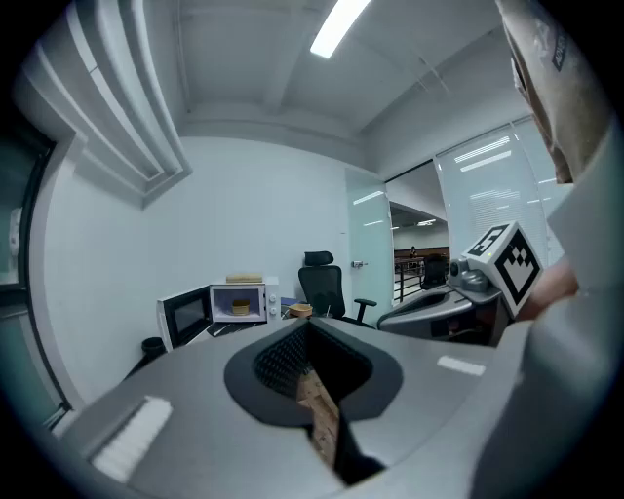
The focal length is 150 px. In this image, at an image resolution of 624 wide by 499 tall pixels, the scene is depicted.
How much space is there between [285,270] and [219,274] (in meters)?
0.66

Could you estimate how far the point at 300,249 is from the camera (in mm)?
1644

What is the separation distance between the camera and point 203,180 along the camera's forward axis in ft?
4.11

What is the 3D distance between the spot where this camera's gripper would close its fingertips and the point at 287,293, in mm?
1523

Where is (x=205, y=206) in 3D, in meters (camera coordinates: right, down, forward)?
(-1.058, -0.417, 1.258)

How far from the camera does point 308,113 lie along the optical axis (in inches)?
75.76

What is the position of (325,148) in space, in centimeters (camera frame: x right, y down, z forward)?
(22.0, -156.3, 205.4)

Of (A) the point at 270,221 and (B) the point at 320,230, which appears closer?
(A) the point at 270,221

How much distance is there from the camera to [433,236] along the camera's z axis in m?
4.35

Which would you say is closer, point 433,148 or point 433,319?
point 433,319

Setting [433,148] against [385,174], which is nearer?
[433,148]

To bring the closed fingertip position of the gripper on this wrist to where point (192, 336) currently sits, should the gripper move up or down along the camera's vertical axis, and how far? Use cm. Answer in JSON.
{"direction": "down", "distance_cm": 36.9}

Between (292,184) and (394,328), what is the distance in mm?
1769

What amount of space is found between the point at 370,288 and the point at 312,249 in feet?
3.29

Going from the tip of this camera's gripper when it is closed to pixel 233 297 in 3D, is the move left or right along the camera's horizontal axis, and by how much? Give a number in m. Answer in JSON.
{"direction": "left", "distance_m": 0.577}

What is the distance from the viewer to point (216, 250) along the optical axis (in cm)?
128.8

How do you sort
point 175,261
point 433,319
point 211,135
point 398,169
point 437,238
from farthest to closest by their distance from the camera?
point 437,238, point 398,169, point 211,135, point 175,261, point 433,319

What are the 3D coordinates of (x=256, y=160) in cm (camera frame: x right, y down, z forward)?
(-62.7, -101.5, 150.1)

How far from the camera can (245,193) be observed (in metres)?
1.43

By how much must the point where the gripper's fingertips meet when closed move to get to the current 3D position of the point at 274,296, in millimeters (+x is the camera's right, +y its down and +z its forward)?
(-217, 226, 691)

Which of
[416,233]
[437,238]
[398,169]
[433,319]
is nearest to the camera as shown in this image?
[433,319]

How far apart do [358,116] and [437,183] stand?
96.92 inches

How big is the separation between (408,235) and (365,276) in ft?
13.95

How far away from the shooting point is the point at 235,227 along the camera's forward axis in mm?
1376

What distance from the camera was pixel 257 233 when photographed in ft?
4.81

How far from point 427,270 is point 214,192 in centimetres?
402.2

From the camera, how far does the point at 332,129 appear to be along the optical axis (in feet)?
6.88
